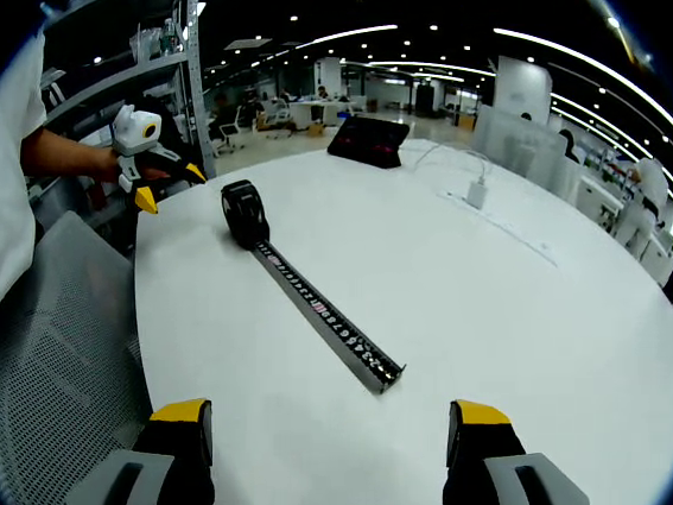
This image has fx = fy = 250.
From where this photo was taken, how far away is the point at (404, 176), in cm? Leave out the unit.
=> 53.7
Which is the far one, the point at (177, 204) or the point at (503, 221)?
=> point at (177, 204)
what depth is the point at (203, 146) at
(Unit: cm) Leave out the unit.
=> 97.0
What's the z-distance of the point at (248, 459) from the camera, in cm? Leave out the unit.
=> 12.7
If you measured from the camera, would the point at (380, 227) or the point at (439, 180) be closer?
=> point at (380, 227)
